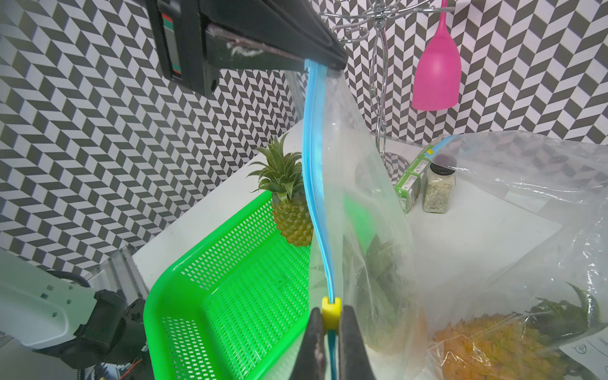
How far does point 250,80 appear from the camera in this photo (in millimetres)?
700

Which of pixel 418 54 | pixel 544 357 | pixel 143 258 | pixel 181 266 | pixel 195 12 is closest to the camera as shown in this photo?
pixel 195 12

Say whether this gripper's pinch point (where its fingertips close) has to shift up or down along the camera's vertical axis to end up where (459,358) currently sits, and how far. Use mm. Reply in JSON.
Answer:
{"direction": "down", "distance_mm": 120}

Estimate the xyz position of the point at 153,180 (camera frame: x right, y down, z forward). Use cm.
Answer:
(-45.9, -4.3, 59.9)

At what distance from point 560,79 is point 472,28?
16.8 cm

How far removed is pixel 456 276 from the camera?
36.6 cm

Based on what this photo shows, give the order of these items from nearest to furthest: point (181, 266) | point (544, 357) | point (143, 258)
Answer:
point (544, 357) < point (181, 266) < point (143, 258)

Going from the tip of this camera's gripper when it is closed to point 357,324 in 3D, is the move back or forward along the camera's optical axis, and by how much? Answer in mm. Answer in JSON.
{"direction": "back", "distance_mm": 20}

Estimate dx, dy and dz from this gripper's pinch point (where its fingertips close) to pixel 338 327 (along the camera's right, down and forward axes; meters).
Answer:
(0.003, -0.005, -0.015)

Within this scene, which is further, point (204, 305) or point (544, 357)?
point (204, 305)

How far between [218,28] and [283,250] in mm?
407

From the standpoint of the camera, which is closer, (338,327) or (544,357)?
(338,327)

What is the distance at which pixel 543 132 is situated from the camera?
0.422 metres

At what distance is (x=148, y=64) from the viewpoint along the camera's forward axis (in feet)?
1.679

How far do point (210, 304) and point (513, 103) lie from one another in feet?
2.360

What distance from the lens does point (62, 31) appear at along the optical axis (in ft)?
1.362

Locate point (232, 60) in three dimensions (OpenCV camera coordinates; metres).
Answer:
(-0.048, -0.073, 0.122)

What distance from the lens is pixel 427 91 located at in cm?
39.2

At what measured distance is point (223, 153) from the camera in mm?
721

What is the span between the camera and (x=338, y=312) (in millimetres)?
87

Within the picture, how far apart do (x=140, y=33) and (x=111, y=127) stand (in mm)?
212

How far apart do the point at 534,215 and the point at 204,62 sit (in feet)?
1.840

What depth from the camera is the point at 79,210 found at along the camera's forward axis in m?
0.515

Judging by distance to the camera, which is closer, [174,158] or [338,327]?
[338,327]

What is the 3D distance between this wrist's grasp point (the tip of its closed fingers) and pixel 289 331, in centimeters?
23.1

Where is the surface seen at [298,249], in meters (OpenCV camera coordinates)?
(-0.037, 0.107, 0.466)

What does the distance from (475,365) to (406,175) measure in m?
0.309
